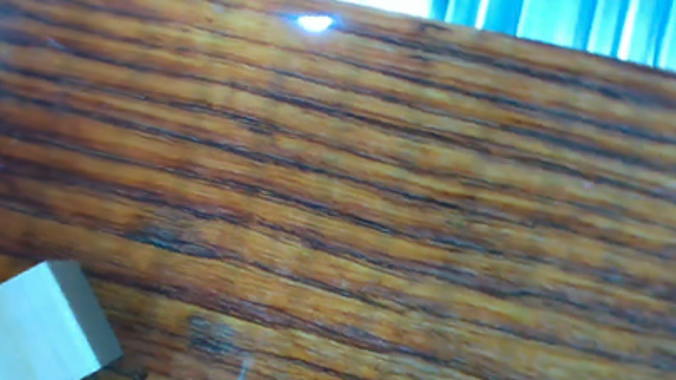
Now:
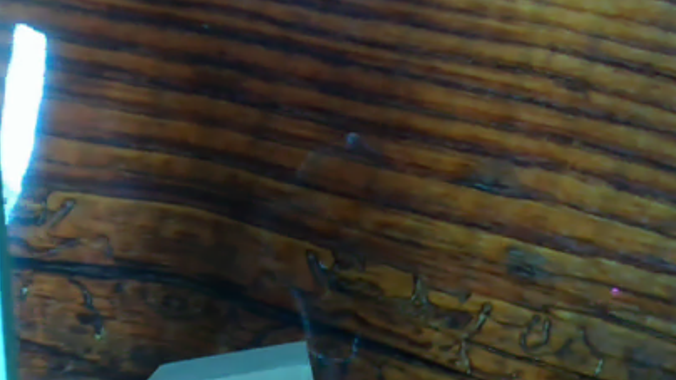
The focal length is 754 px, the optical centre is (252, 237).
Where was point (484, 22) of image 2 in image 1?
[155, 53]
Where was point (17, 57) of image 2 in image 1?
out of view
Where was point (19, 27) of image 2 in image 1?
out of view
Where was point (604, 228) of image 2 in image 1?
[299, 294]
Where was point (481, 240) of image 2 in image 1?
[158, 306]
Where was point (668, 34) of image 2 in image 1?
[359, 70]
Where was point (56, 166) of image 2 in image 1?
out of view
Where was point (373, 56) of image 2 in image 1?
[32, 86]
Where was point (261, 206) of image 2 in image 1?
out of view
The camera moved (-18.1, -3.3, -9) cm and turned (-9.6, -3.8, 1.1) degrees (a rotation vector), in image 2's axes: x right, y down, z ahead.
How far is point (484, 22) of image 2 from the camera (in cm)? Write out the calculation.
Match in image 1: (155, 53)
Lens distortion: small
Corrected for the turn = (155, 53) rotated by (9.6, 3.8, -1.1) degrees = (197, -85)
Parallax in x = 197 - 484 = -287 px
Pixels from centre = 197 - 252 = -55 px
Depth = (focal length * move right - pixels from centre * move ahead) / parallax = (754 * (-18.1) - (-55) * (-9)) / (-287) = (-13647.4 - 495) / (-287) = -14142.4 / (-287) = 49.3 cm
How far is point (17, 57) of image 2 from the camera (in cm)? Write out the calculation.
Match in image 1: out of view, so can't triangulate
Depth by eye ~ 53.9 cm
